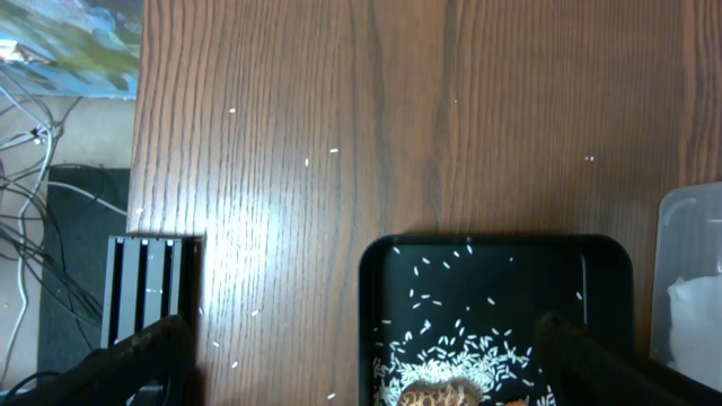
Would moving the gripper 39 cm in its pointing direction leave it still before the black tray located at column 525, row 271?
no
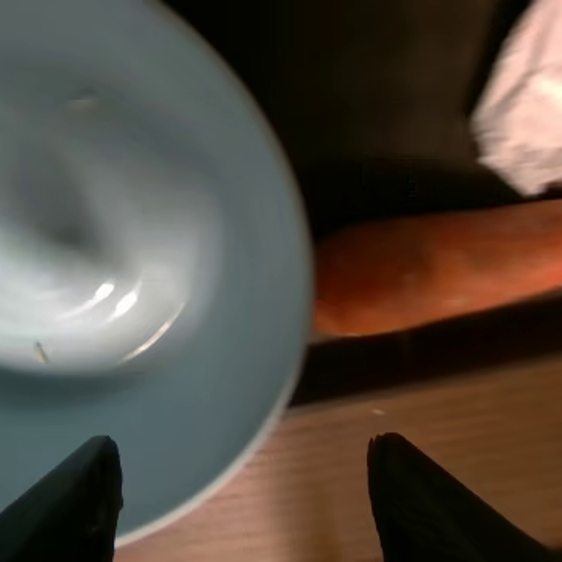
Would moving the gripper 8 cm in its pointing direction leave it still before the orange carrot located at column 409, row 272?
no
